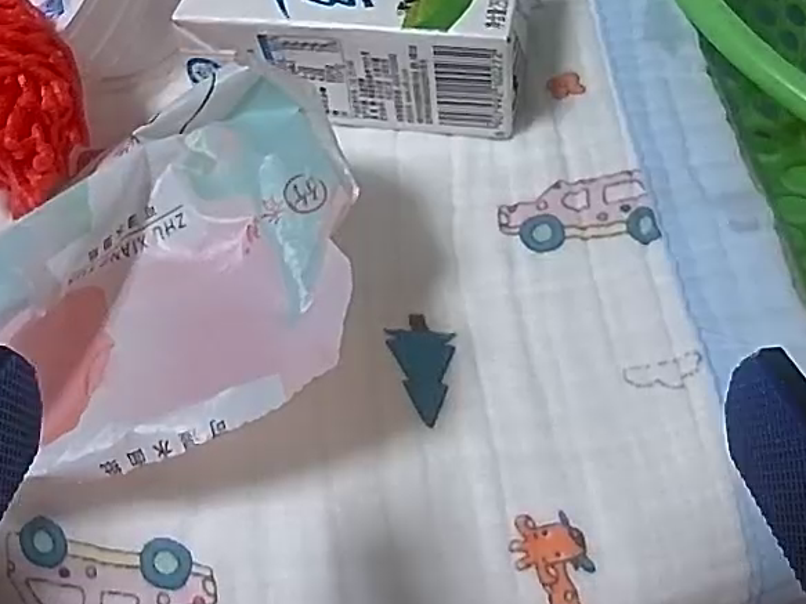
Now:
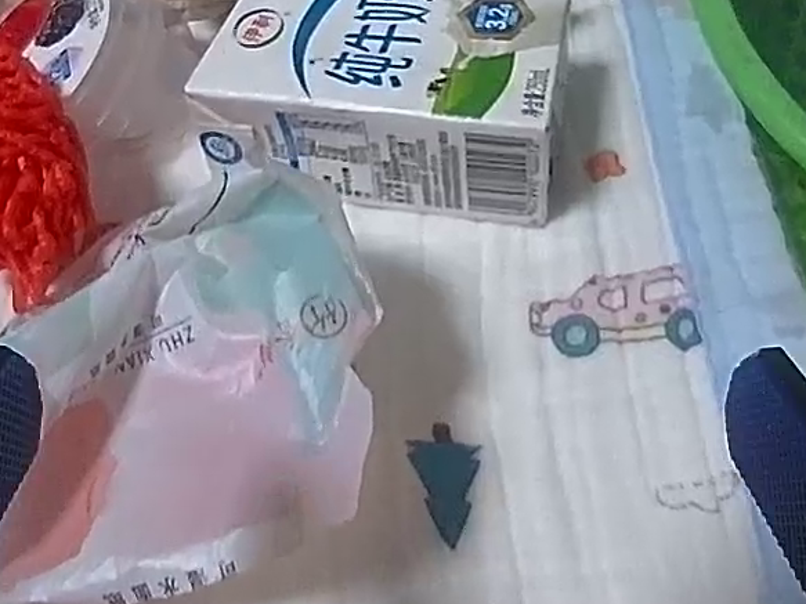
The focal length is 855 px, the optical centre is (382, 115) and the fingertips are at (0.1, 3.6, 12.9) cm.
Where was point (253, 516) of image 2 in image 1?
[241, 377]
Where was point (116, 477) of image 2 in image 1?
[113, 355]
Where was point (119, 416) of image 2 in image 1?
[115, 301]
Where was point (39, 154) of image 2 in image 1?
[38, 72]
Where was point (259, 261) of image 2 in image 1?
[245, 152]
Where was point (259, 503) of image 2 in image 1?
[246, 366]
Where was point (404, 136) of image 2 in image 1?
[377, 52]
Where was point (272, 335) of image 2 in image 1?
[257, 213]
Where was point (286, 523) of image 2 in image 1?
[272, 381]
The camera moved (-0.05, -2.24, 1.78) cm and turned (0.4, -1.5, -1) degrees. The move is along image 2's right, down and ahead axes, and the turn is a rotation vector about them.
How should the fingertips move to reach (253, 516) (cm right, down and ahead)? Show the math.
In image 1: (241, 377)
Lens distortion: too large to triangulate
Estimated depth ≈ 14.9 cm
Right of the camera ≈ -2.5 cm
Down from the camera ≈ 7.7 cm
From the fingertips = (right, down, depth) − fingertips = (-2.5, 7.7, 14.9) − (0.1, 3.6, 12.9) = (-2.6, 4.1, 2.0) cm
If I closed now, would that point be between the fingertips? no
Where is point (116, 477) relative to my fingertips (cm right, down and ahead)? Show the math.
In image 1: (113, 355)
Lens distortion: too large to triangulate
Estimated depth ≈ 16.0 cm
Right of the camera ≈ -5.5 cm
Down from the camera ≈ 7.5 cm
From the fingertips = (right, down, depth) − fingertips = (-5.5, 7.5, 16.0) − (0.1, 3.6, 12.9) = (-5.6, 3.9, 3.1) cm
If I closed now, would that point be between the fingertips? no
